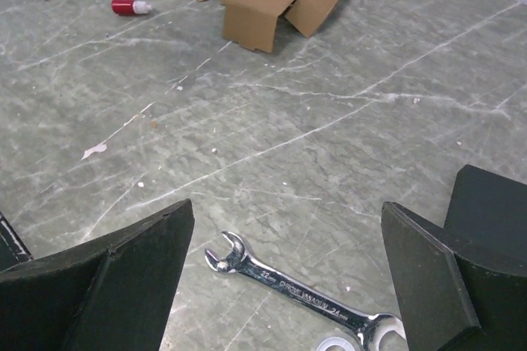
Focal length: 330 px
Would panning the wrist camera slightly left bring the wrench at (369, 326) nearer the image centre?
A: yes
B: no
B
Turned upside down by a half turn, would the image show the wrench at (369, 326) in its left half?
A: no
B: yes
B
